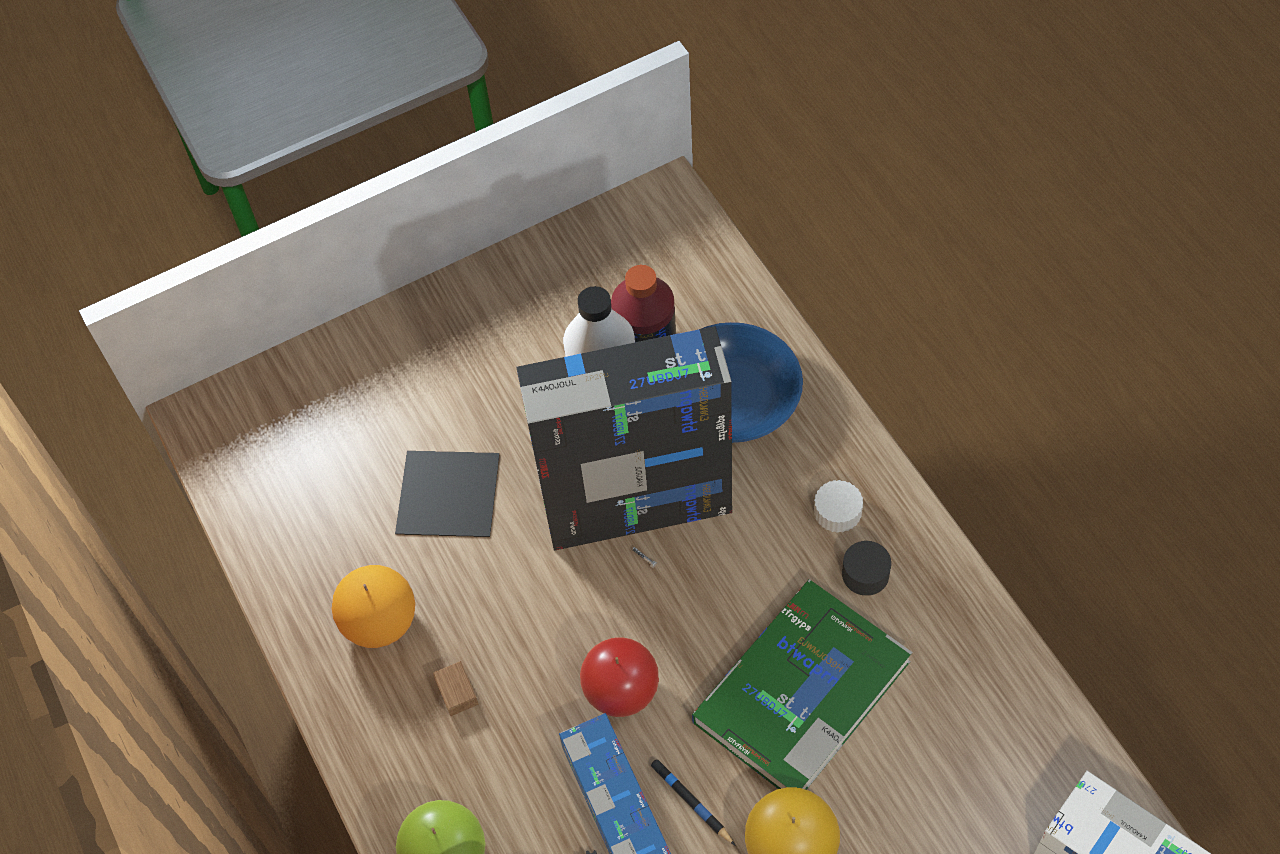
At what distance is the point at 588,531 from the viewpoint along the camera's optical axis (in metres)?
1.648

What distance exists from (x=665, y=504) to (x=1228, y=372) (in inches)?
54.35

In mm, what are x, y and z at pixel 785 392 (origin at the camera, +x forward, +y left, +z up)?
(1728, -145, 34)

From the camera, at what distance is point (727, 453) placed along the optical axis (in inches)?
62.07

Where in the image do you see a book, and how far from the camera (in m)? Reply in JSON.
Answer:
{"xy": [802, 688], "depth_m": 1.560}

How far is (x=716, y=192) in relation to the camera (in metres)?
2.910

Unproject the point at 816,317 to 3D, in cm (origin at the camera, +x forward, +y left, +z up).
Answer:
(277.2, -28.1, 17.5)

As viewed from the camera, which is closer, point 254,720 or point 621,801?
point 621,801

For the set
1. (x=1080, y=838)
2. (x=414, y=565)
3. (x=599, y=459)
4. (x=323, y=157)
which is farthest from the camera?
(x=323, y=157)

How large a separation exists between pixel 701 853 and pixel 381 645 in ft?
1.140

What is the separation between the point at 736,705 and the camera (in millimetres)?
1555

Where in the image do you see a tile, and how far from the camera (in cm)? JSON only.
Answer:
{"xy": [447, 494], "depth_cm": 170.2}

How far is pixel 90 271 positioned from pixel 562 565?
5.051 feet

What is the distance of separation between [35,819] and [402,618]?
109.5cm

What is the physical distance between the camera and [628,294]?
1679 mm

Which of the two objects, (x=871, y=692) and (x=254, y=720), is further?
(x=254, y=720)

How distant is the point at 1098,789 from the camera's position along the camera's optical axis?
143.5cm

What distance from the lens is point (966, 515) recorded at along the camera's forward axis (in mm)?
2579

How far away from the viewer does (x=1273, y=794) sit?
2342mm
